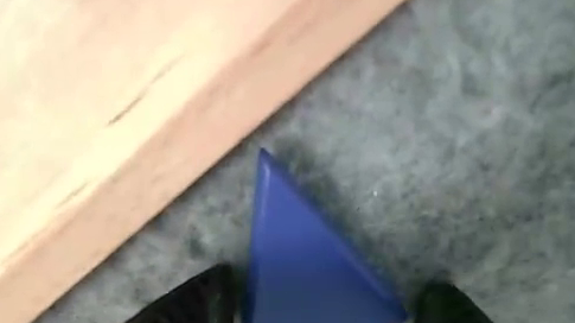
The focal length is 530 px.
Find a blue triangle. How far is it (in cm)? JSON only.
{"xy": [300, 291], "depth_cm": 10.8}
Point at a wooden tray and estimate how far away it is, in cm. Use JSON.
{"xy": [241, 114], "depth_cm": 9.2}
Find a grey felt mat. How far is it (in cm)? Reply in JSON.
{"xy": [524, 90], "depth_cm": 9.9}
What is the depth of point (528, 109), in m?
0.10
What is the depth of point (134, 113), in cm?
9.9
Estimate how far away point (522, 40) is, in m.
0.10
